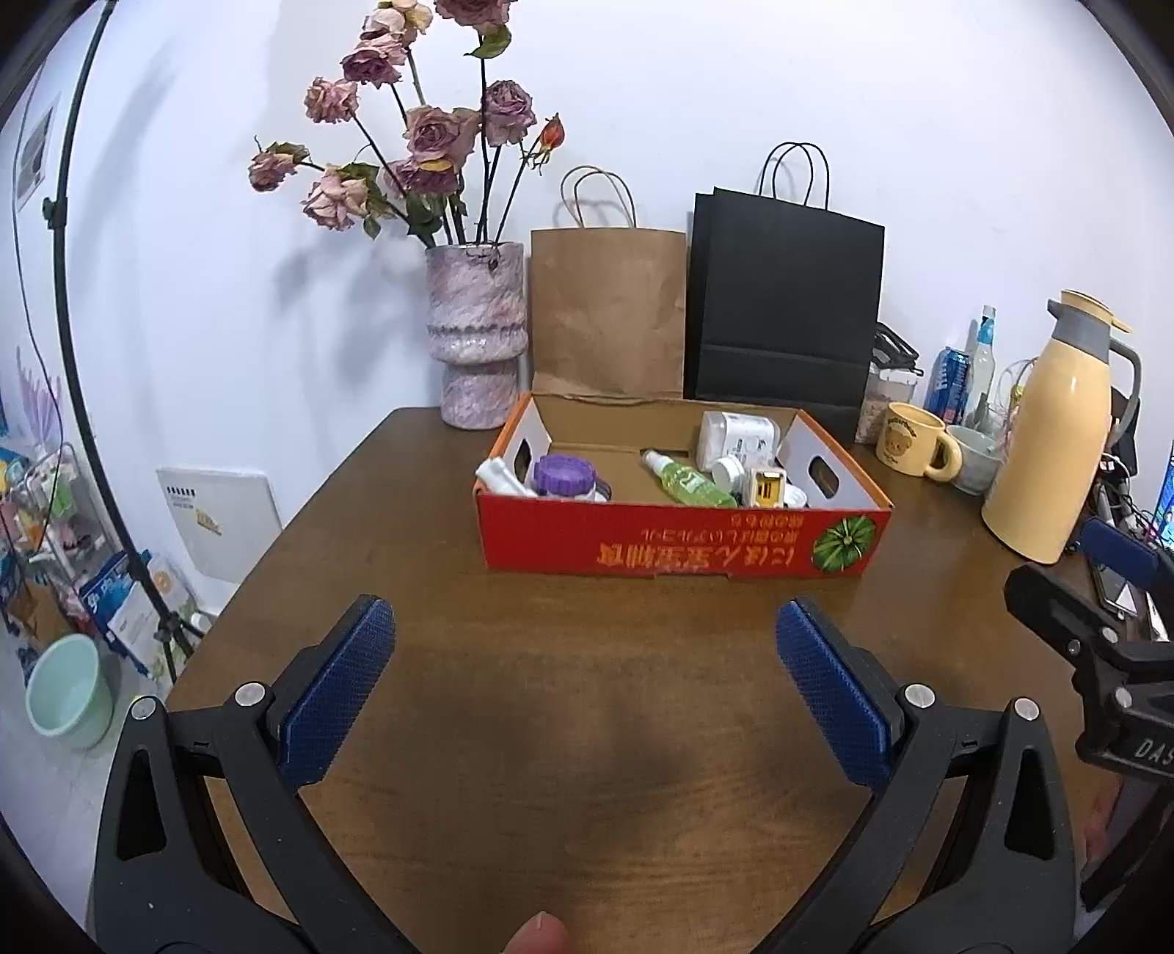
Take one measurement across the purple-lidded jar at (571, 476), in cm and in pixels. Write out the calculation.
True size ≈ 5.4 cm
Edge pixels: (533, 472), (596, 480)
Apparent size = √((596 - 533)² + (480 - 472)²) = 64 px
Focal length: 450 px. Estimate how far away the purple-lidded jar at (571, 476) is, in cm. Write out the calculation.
Depth = focal length × true size / apparent size = 450 × 5.4 / 64 = 38.0 cm
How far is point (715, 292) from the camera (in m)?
0.495
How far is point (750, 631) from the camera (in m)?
0.284
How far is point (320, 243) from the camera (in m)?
0.553
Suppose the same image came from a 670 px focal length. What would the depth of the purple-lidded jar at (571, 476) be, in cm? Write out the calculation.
Depth = focal length × true size / apparent size = 670 × 5.4 / 64 = 56.5 cm
